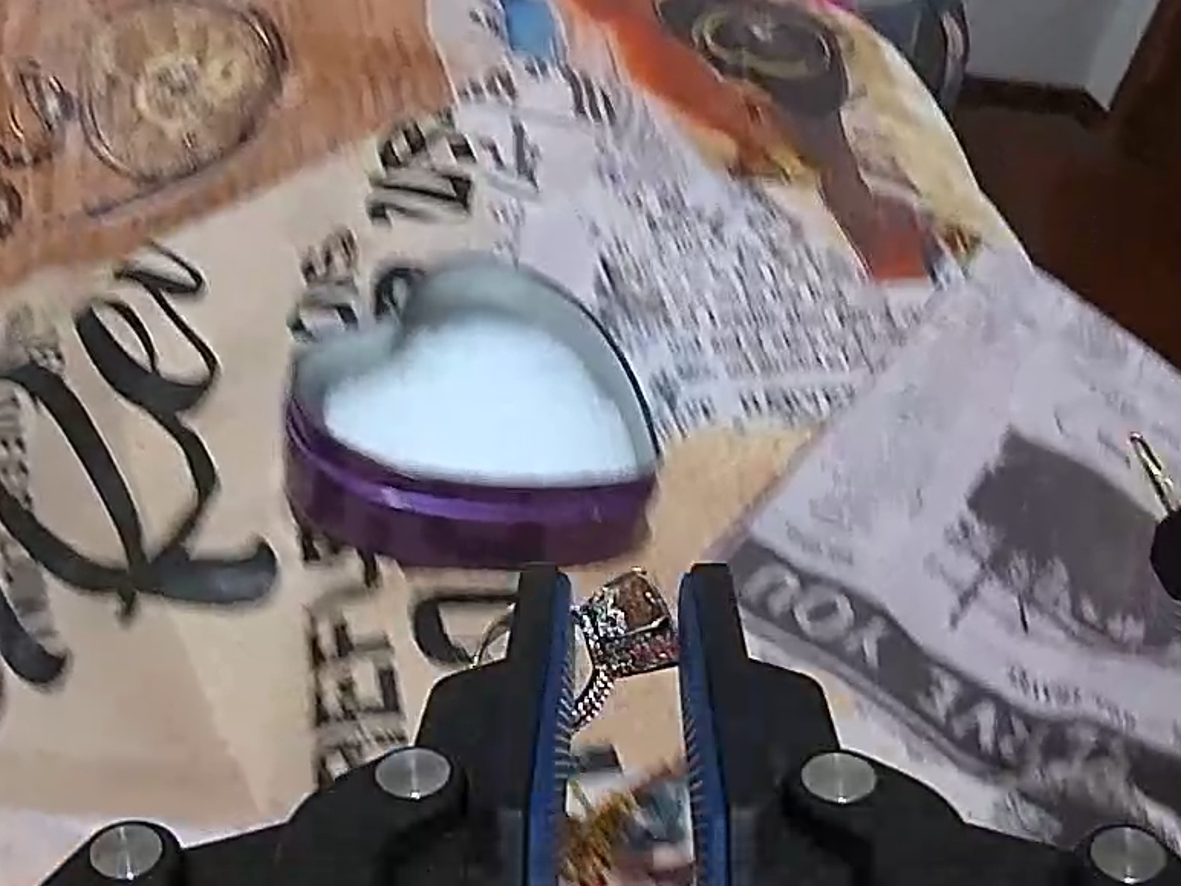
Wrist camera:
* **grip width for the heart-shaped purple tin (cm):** 10
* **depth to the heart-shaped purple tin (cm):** 23
